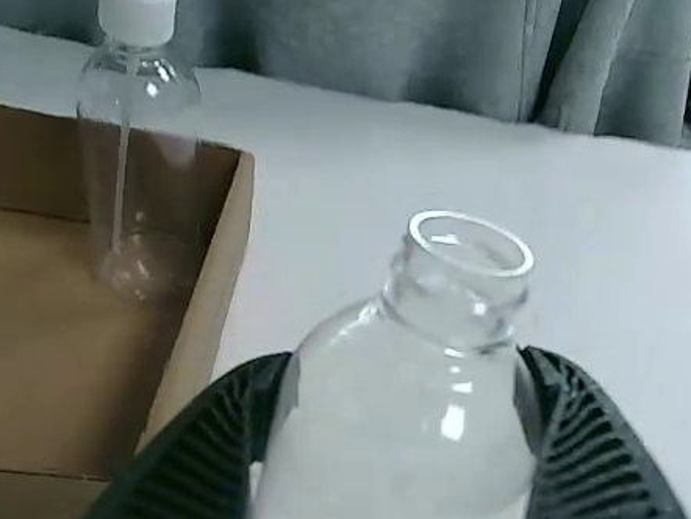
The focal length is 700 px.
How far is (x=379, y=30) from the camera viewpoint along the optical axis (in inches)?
18.56

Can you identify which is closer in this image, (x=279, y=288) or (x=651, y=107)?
(x=279, y=288)

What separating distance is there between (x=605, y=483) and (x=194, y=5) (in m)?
0.443

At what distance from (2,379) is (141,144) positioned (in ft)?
0.356

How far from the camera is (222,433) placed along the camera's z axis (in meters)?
0.107

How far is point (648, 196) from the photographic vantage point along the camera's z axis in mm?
475

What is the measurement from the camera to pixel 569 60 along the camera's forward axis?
486 millimetres

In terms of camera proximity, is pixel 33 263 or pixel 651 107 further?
pixel 651 107

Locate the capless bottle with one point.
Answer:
(418, 429)

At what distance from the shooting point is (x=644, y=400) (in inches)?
12.75

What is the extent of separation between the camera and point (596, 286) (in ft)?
1.267

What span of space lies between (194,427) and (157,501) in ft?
0.052

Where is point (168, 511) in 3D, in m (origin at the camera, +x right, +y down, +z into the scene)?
(-0.022, 0.032, 0.091)

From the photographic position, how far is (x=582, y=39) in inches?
18.60

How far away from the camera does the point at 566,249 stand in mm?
409

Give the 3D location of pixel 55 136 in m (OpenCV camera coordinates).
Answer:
(-0.129, -0.055, 0.331)

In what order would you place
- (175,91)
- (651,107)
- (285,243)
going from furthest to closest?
(651,107) > (285,243) > (175,91)

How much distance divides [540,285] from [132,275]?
0.677 feet
